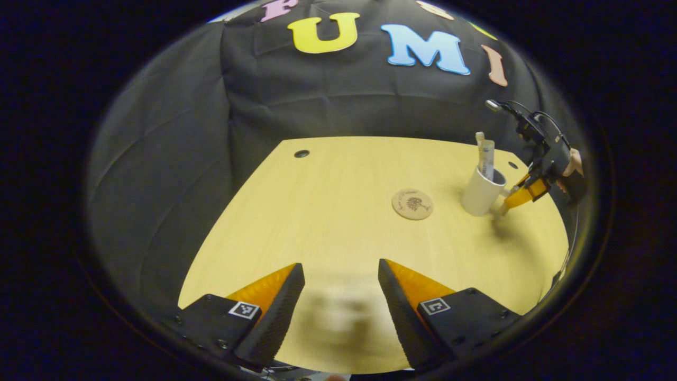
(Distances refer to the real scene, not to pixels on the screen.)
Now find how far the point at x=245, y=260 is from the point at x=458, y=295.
32.6 centimetres
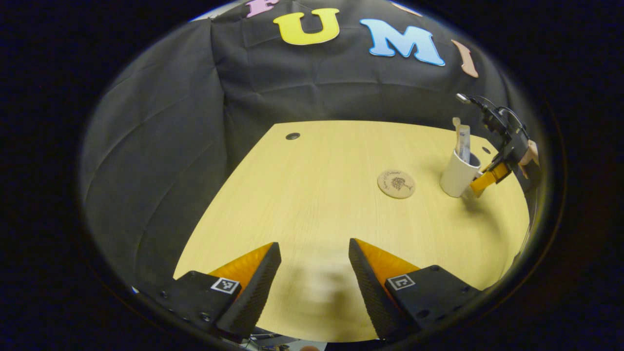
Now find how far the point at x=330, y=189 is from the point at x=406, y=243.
21.5 centimetres
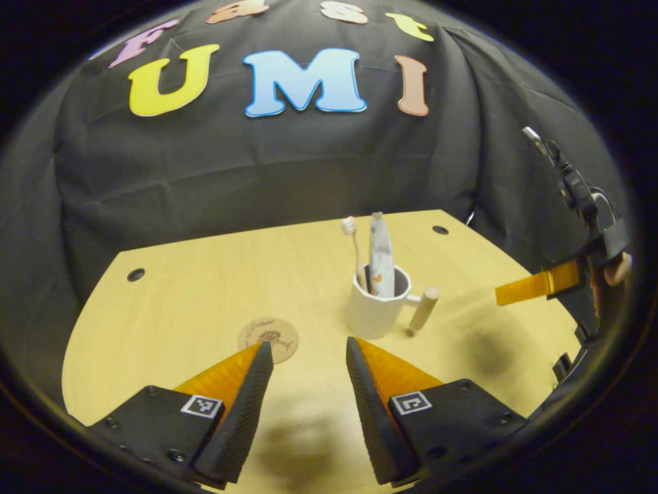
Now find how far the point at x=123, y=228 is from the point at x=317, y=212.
74.2 centimetres
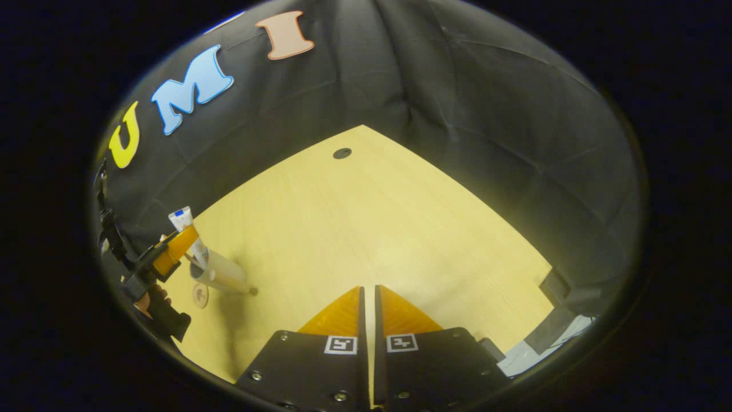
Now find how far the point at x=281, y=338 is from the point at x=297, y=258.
26.7 centimetres
